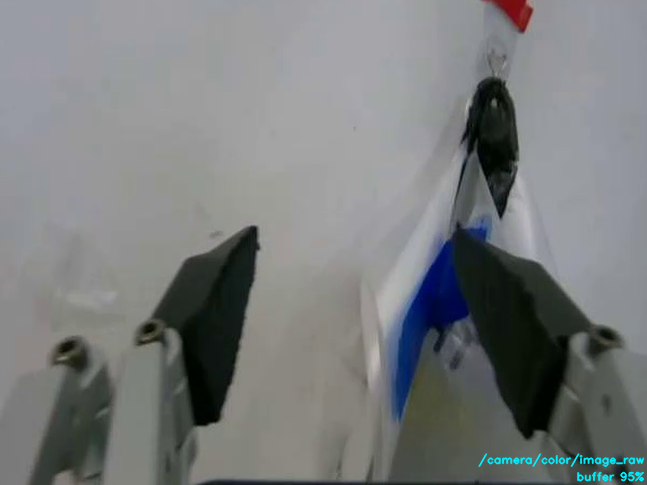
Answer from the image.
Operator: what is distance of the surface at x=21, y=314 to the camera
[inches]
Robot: About 12.2 in.
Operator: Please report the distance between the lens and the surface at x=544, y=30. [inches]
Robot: About 14.5 in.
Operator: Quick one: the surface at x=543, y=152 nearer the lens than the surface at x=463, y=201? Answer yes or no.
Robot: No.
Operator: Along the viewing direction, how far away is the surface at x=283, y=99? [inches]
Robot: About 13.0 in.
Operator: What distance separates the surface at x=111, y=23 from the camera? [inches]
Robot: About 11.6 in.
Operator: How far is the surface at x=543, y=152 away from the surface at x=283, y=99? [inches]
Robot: About 11.3 in.
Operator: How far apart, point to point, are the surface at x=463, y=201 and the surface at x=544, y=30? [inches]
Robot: About 7.4 in.
